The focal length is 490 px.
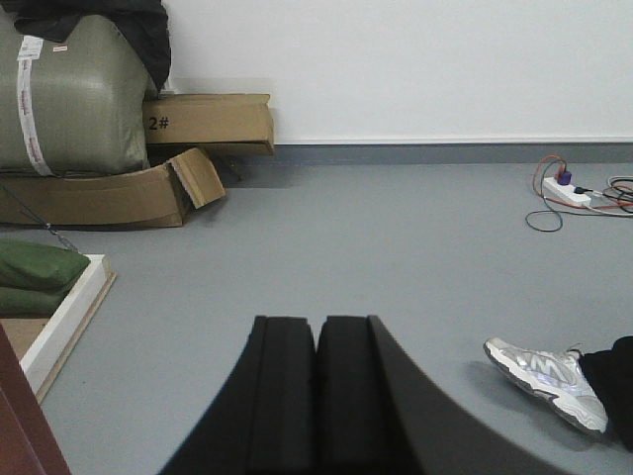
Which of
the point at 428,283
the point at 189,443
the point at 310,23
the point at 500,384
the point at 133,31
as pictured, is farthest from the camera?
the point at 310,23

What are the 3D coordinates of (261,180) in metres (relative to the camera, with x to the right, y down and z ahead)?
(-0.241, -0.184, 2.200)

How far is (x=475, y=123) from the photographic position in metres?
2.21

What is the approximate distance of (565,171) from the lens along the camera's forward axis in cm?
207.1

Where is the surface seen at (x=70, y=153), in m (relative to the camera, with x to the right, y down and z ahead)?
(-0.820, -0.227, 1.662)

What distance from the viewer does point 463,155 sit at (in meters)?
2.28

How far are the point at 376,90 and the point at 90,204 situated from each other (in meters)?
1.23

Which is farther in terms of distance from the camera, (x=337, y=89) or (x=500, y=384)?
(x=337, y=89)

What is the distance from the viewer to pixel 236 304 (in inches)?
58.74

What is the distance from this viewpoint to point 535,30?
197.8 cm

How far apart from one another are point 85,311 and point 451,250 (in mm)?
1182

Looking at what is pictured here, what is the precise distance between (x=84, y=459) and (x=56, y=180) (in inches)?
39.71

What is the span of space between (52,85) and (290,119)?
949 millimetres

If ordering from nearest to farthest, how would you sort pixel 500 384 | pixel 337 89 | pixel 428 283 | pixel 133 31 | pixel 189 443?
pixel 189 443 < pixel 500 384 < pixel 428 283 < pixel 133 31 < pixel 337 89

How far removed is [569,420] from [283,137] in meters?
1.61

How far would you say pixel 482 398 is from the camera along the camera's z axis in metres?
1.19

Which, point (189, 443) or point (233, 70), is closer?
point (189, 443)

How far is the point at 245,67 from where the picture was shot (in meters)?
2.09

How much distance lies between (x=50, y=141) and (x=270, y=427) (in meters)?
1.81

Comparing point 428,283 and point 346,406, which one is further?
point 428,283

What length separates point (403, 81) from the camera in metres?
2.10

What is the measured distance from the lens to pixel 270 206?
6.566ft

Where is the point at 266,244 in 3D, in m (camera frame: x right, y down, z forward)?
(-0.176, 0.084, 1.765)
